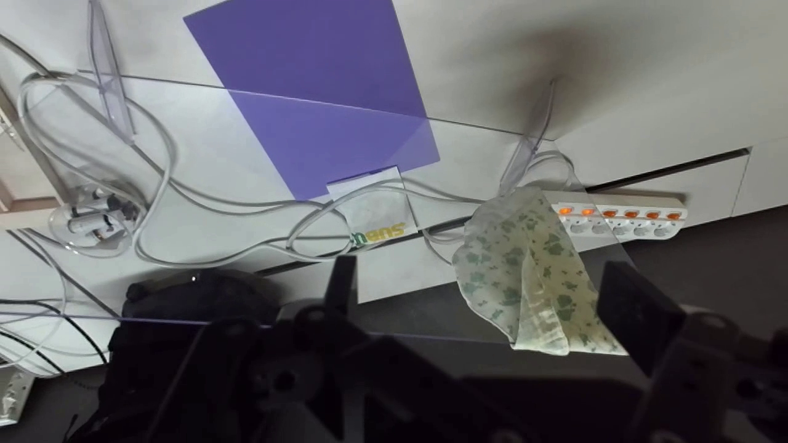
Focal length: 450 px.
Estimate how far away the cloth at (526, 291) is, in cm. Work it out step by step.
Actual span ≈ 11.7 cm
Edges: (479, 315), (583, 262)
Apparent span = √((583 − 479)² + (315 − 262)²) = 117 px
Depth = focal length × actual span / apparent span = 450 × 11.7 / 117 = 45.0 cm
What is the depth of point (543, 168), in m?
0.755
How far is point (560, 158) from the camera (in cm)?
74.3
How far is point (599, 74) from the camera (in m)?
0.660
